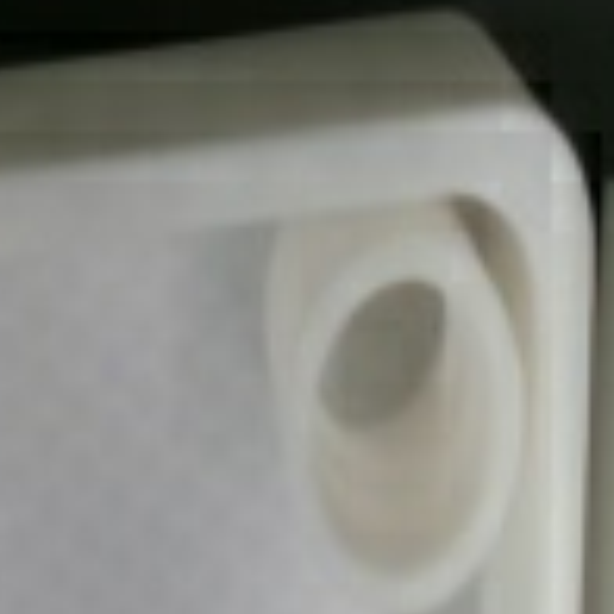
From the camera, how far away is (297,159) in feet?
0.436

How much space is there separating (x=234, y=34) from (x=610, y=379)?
0.067 meters

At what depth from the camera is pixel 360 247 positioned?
0.451 feet

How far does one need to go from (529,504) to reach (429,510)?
0.72 inches

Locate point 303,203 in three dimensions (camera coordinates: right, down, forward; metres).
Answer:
(0.000, -0.008, 0.135)

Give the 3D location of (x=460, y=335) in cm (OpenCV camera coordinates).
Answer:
(2.2, 0.2, 14.8)

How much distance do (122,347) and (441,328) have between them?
5.2cm

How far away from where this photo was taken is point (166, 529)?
0.559 ft

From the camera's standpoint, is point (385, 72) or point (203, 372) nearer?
point (385, 72)

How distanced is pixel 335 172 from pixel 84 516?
0.062 metres

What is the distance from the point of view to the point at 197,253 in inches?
6.32

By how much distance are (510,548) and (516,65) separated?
0.144 feet

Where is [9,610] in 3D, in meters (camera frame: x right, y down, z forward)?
(-0.051, 0.030, 0.170)

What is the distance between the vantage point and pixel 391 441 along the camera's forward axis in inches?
6.25

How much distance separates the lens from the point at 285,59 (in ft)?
0.487

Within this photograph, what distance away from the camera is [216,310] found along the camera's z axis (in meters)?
0.163

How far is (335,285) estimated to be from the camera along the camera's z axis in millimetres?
137

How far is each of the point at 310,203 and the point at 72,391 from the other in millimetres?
51

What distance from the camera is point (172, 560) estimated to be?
172 millimetres
